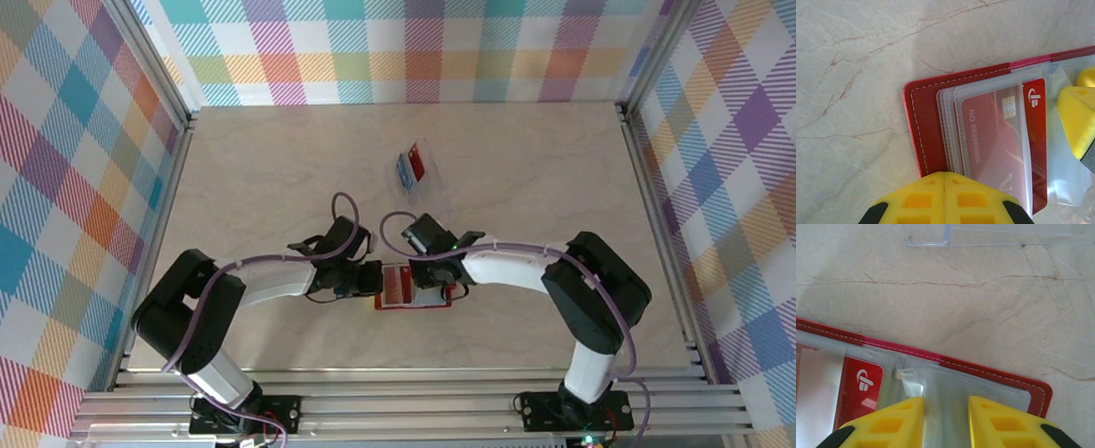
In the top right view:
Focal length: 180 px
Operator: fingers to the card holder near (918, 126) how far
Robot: 0.033 meters
